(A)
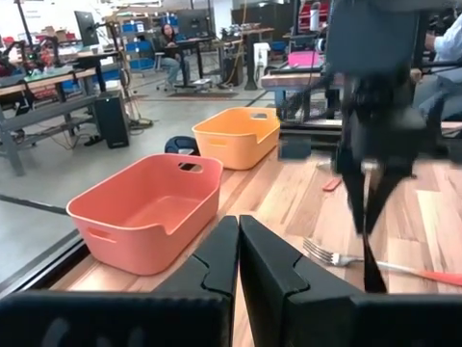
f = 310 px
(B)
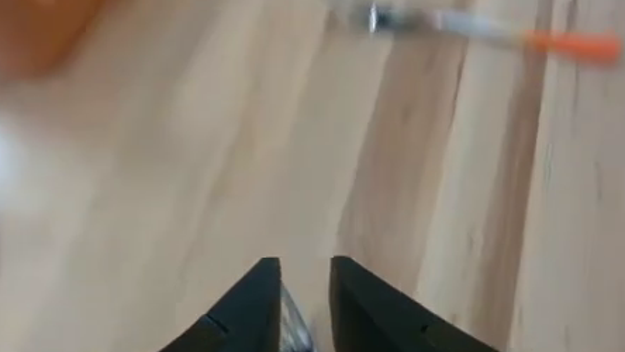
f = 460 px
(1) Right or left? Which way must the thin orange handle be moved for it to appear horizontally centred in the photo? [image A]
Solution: left
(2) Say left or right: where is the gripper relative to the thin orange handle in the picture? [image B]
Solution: left
